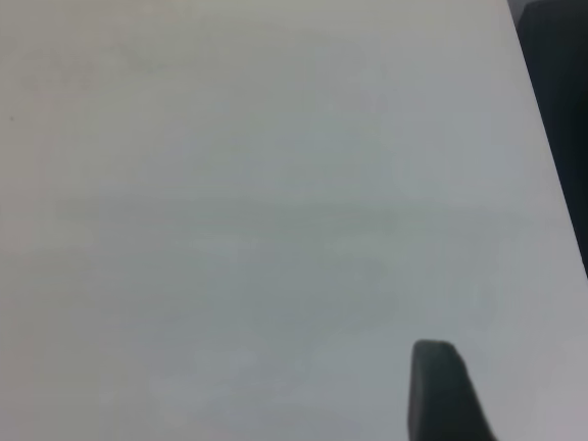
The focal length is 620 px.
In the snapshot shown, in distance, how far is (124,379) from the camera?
1.401ft

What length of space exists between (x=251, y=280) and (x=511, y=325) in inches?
7.89

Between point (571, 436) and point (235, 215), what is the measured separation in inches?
11.58

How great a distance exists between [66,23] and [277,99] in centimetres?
22.3

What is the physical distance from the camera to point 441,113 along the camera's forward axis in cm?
58.8

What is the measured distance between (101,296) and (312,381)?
0.550 ft

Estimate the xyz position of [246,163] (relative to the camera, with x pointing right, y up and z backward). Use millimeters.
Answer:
(-41, 49, -537)

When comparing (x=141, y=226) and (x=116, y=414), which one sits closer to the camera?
(x=116, y=414)

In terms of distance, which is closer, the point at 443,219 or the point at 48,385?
the point at 48,385

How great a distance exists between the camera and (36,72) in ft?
1.897

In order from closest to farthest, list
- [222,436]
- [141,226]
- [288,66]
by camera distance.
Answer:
1. [222,436]
2. [141,226]
3. [288,66]

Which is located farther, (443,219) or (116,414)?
(443,219)

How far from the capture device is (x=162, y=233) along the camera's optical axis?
49.3cm

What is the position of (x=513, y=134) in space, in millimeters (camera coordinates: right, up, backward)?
(203, 80, -579)

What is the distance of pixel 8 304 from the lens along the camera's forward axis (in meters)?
0.451

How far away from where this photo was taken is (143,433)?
40.8 cm

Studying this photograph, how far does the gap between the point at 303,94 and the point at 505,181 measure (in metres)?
0.199

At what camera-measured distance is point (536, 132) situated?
22.96 inches

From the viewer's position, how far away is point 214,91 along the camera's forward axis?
0.580 m

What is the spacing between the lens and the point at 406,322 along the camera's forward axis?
46.7 centimetres

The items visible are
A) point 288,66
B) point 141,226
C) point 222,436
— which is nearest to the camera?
point 222,436

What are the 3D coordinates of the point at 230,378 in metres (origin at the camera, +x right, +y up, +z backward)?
(-0.045, -0.111, -0.433)

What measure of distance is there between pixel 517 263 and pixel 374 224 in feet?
0.387
